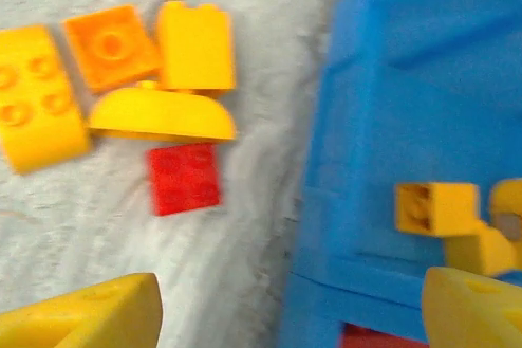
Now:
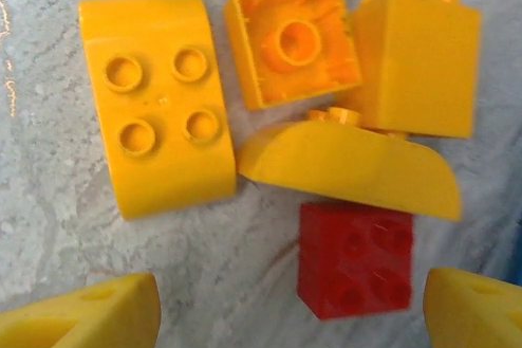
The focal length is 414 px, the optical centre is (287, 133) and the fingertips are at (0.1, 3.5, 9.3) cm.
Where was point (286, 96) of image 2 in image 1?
[112, 79]
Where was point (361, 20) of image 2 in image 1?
[159, 27]
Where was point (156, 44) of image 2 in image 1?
[16, 58]
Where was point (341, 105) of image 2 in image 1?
[146, 79]
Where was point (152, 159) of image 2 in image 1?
[24, 125]
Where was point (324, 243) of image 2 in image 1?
[157, 171]
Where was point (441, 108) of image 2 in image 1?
[209, 72]
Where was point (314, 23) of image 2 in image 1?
[124, 33]
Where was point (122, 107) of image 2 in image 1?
out of view
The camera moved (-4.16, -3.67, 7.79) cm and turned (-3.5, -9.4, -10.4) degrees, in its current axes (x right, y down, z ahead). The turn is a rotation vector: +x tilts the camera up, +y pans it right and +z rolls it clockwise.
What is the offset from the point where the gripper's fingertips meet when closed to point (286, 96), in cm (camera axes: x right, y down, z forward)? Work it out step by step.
In image 1: (112, 79)
Lens distortion: small
With the camera's turn undone = (112, 79) rotated by (3.5, 9.4, 10.4) degrees = (200, 33)
Parallax in x = 200 - 286 = -86 px
Pixels from centre = 200 - 287 = -87 px
Depth = (focal length × move right - pixels from centre × move ahead) / parallax = (414 × (-4.16) - (-87) × 7.79) / (-86) = (-1722.24 - (-677.73)) / (-86) = -1044.51 / (-86) = 12.1 cm
Right of the camera = (x - centre x) × depth / focal length = (286 - 287) × 12.1 / 414 = 0.0 cm
Down from the camera = (y - centre y) × depth / focal length = (96 - 133) × 12.1 / 414 = -1.1 cm
Offset = (right, down, depth) - fingertips = (0.0, -1.1, 12.1) - (0.1, 3.5, 9.3) = (-0.1, -4.6, 2.8) cm
Between the fingers? no
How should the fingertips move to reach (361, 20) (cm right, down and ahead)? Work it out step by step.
In image 1: (159, 27)
Lens distortion: small
With the camera's turn undone = (159, 27) rotated by (3.5, 9.4, 10.4) degrees = (251, -12)
Parallax in x = 251 - 361 = -110 px
Pixels from centre = 251 - 287 = -36 px
Depth = (focal length × move right - pixels from centre × move ahead) / parallax = (414 × (-4.16) - (-36) × 7.79) / (-110) = (-1722.24 - (-280.44)) / (-110) = -1441.8 / (-110) = 13.1 cm
Right of the camera = (x - centre x) × depth / focal length = (361 - 287) × 13.1 / 414 = 2.3 cm
Down from the camera = (y - centre y) × depth / focal length = (20 - 133) × 13.1 / 414 = -3.6 cm
Offset = (right, down, depth) - fingertips = (2.3, -3.6, 13.1) - (0.1, 3.5, 9.3) = (2.2, -7.1, 3.8) cm
Between the fingers? no
